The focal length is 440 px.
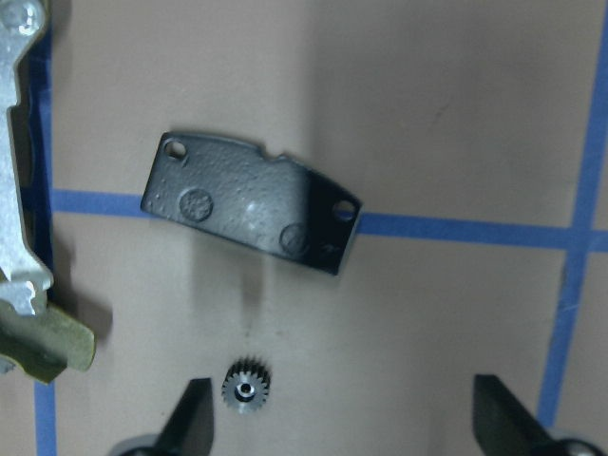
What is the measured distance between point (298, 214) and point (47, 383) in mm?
124

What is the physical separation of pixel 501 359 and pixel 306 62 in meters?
0.165

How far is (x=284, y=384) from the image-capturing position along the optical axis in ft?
0.696

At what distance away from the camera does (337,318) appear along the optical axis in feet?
0.679

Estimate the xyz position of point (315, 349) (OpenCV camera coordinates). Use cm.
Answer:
(0.4, 5.7, 20.9)

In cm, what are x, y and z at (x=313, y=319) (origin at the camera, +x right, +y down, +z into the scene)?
(0.3, 4.2, 20.7)

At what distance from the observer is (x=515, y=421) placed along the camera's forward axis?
0.116 meters

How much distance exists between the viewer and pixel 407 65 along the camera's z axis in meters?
0.187

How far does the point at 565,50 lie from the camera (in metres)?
0.187

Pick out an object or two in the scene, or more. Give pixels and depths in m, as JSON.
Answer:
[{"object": "flat black plate", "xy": [252, 201], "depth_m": 0.187}, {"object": "loose gear", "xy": [248, 386], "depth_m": 0.211}]

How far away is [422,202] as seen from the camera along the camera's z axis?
0.198 metres

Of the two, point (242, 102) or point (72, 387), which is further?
point (72, 387)

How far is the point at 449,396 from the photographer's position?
215 millimetres

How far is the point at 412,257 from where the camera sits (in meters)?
0.202

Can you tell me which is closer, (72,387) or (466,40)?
(466,40)

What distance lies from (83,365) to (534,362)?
0.685 feet

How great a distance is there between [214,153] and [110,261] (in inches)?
2.78
